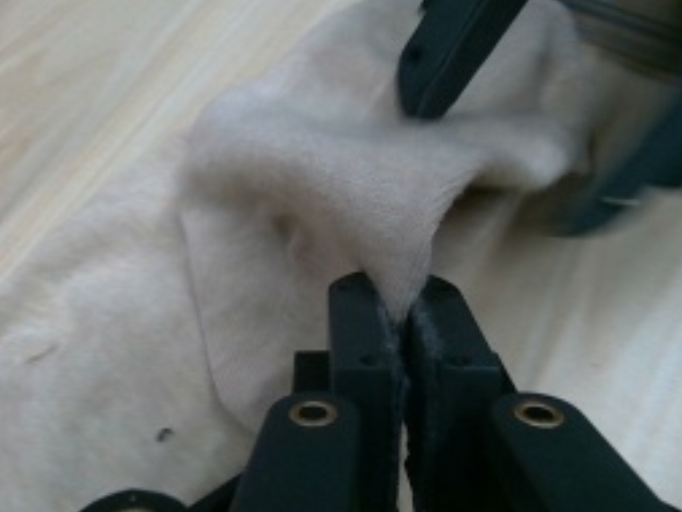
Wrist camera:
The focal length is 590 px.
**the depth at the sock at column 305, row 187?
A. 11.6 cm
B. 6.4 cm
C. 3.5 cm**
A

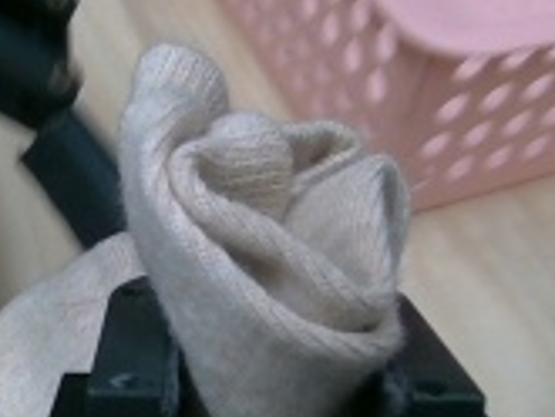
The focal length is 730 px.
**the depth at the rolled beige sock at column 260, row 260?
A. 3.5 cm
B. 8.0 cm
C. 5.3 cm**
B

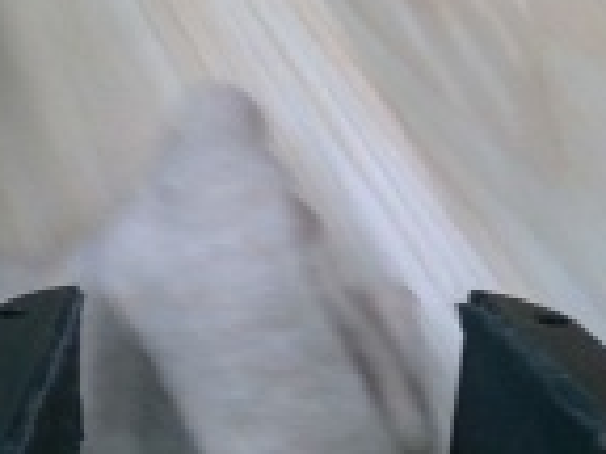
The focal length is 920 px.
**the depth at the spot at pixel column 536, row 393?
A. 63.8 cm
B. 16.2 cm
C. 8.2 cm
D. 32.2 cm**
C

